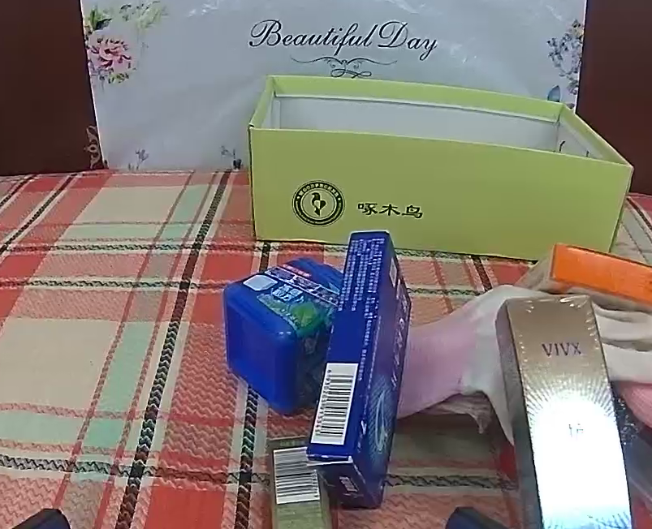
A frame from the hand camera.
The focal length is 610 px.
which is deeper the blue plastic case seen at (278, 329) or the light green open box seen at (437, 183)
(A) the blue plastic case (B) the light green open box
B
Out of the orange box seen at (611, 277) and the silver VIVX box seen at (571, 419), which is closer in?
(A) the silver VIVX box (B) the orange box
A
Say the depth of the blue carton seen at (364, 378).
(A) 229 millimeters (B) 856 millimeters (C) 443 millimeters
A
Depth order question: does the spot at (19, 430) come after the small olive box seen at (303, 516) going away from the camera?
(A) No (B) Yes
B
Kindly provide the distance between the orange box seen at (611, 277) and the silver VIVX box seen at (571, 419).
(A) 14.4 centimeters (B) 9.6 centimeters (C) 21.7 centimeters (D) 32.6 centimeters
B
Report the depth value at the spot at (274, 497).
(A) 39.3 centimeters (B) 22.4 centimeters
B
